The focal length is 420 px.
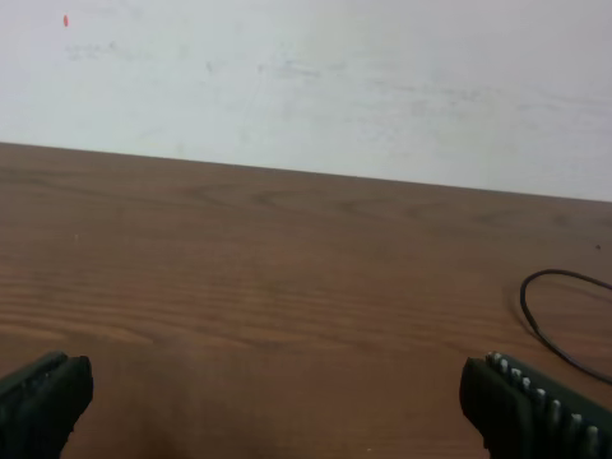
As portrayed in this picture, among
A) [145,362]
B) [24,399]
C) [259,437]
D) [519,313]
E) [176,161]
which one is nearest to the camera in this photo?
[24,399]

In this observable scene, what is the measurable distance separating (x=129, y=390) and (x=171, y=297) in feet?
0.317

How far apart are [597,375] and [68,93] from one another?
2.144 feet

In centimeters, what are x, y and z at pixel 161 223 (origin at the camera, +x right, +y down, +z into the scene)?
(-16.0, -0.6, 44.6)

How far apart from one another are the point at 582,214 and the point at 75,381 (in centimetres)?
75.3

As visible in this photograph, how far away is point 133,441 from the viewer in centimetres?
24.0

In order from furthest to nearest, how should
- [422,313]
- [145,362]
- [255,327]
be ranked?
1. [422,313]
2. [255,327]
3. [145,362]

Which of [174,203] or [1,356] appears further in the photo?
[174,203]

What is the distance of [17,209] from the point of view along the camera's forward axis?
420mm

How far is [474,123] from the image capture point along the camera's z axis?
62.8 centimetres

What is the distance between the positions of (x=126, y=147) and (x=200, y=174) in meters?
0.115

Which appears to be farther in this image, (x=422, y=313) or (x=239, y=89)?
(x=239, y=89)

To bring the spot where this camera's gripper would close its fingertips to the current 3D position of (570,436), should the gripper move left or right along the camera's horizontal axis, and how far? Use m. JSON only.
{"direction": "right", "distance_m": 0.047}

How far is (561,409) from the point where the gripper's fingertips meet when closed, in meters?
0.055

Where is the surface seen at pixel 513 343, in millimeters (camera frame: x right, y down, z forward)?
(183, 102, 379)

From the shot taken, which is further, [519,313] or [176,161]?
[176,161]

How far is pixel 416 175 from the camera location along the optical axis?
0.658 metres

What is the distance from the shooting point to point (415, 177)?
660mm

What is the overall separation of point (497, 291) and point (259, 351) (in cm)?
27.0

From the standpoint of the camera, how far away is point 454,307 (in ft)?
1.343

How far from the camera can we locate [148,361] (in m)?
0.290

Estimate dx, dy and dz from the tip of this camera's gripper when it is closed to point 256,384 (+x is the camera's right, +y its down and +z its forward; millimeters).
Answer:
(-28, 76, 197)

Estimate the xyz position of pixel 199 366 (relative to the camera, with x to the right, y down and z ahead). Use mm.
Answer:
(-78, 100, 295)

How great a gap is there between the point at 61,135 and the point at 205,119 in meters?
0.201

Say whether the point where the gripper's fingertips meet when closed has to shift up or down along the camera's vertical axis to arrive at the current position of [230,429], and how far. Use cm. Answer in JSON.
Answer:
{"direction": "down", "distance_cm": 9.3}

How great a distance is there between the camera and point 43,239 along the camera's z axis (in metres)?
0.386

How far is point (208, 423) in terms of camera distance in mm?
259
